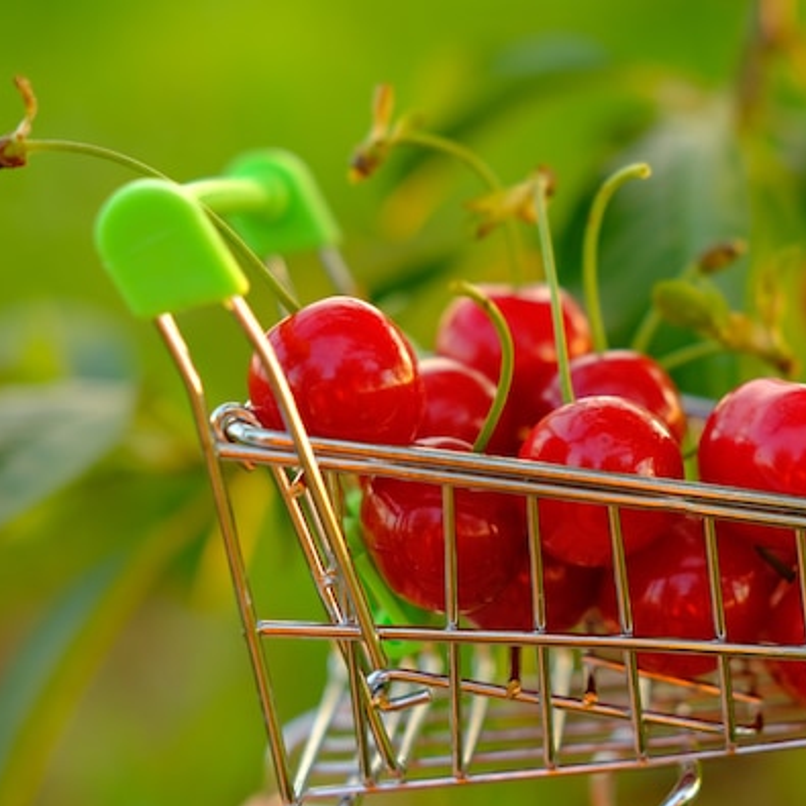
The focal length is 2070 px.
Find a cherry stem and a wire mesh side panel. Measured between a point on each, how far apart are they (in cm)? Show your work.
Cherry stem: at (219, 221), depth ≈ 23.1 cm
Wire mesh side panel: at (590, 664), depth ≈ 25.4 cm
Gap in the image plane ≈ 6.7 cm
Depth gap = 25.4 − 23.1 = 2.3 cm
Total distance = √(gap in the image plane² + depth gap²) = √(6.7² + 2.3²) = 7.1 cm
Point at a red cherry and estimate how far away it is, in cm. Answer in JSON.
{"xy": [796, 451], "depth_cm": 23.1}
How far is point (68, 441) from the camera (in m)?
0.34
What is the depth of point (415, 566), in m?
0.24
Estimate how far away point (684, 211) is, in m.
0.35
